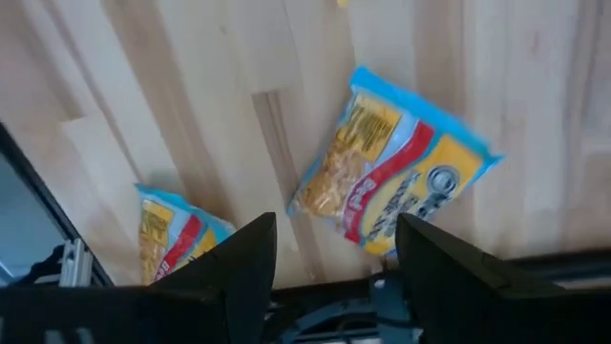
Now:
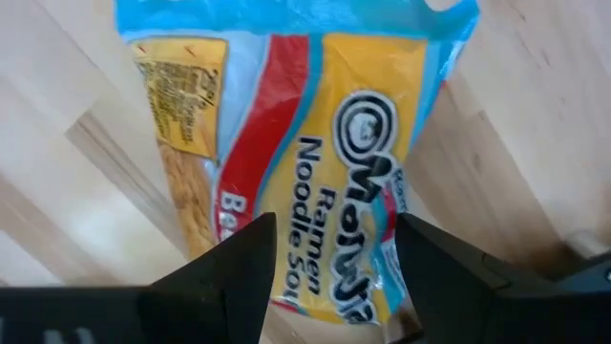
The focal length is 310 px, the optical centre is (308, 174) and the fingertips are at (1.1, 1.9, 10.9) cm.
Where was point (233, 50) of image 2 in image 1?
[402, 119]
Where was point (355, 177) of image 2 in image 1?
[432, 196]
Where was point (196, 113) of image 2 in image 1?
[375, 140]
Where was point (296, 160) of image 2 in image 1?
[405, 178]
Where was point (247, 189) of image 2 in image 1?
[379, 181]
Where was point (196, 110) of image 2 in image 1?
[375, 138]
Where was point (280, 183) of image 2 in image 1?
[392, 185]
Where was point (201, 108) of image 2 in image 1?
[378, 139]
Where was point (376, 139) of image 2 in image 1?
[447, 185]
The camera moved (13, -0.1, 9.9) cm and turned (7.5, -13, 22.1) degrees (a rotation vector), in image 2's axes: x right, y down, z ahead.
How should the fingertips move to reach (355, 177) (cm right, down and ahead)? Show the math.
In image 1: (432, 196)
Lens distortion: small
Corrected for the turn = (432, 196) rotated by (-7.5, 13, -22.1) degrees = (531, 172)
Disparity in x = 531 - 355 = 176 px
Pixels from centre = 531 - 308 = 223 px
Depth = (focal length * move right - pixels from centre * move ahead) / disparity = (310 * 13 - 223 * 9.9) / 176 = (4030 - 2207.7) / 176 = 1822.3 / 176 = 10.4 cm
Right of the camera = (x - centre x) * depth / focal length = (355 - 308) * 10.4 / 310 = 1.6 cm
Down from the camera = (y - centre y) * depth / focal length = (177 - 174) * 10.4 / 310 = 0.1 cm
Offset = (right, down, depth) - fingertips = (1.6, 0.1, 10.4) - (1.1, 1.9, 10.9) = (0.5, -1.8, -0.5) cm
Would closing now pinch that exact spot? no
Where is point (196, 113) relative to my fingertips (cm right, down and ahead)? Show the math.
In image 1: (375, 140)
Lens distortion: small
Corrected for the turn = (375, 140) rotated by (-7.5, 13, -22.1) degrees = (439, 141)
Disparity in x = 439 - 196 = 243 px
Pixels from centre = 439 - 308 = 131 px
Depth = (focal length * move right - pixels from centre * move ahead) / disparity = (310 * 13 - 131 * 9.9) / 243 = (4030 - 1296.9) / 243 = 2733.1 / 243 = 11.2 cm
Right of the camera = (x - centre x) * depth / focal length = (196 - 308) * 11.2 / 310 = -4.0 cm
Down from the camera = (y - centre y) * depth / focal length = (113 - 174) * 11.2 / 310 = -2.2 cm
Offset = (right, down, depth) - fingertips = (-4.0, -2.2, 11.2) - (1.1, 1.9, 10.9) = (-5.1, -4.1, 0.3) cm
Would closing now pinch that exact spot? no
